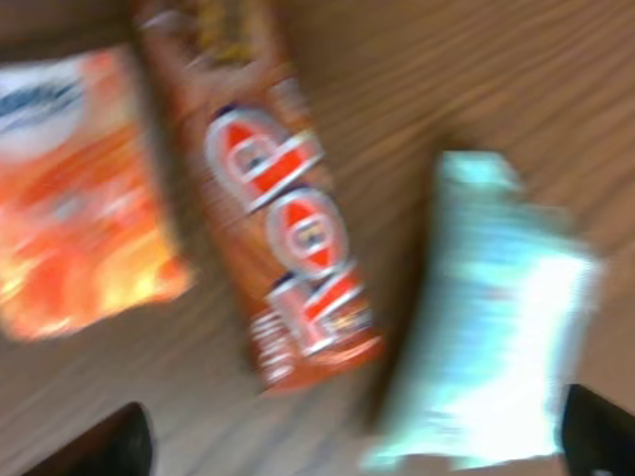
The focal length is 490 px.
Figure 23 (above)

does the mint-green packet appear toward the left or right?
right
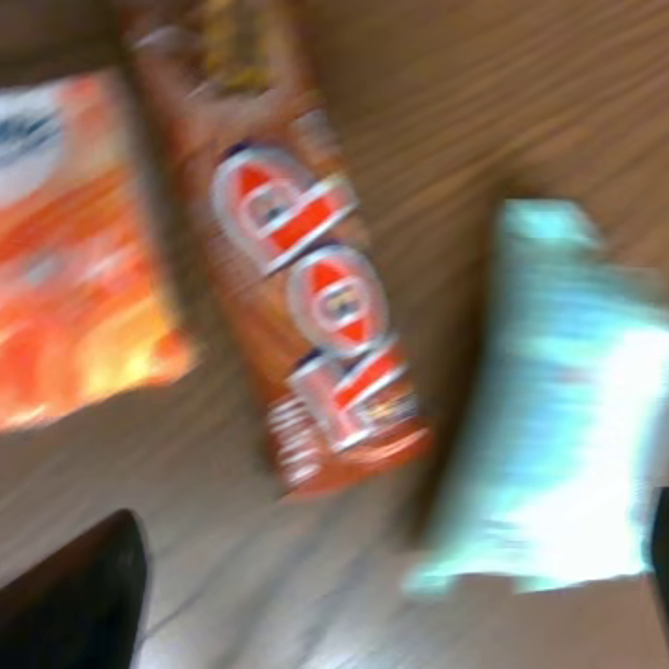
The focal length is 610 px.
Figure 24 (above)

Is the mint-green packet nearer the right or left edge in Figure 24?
right
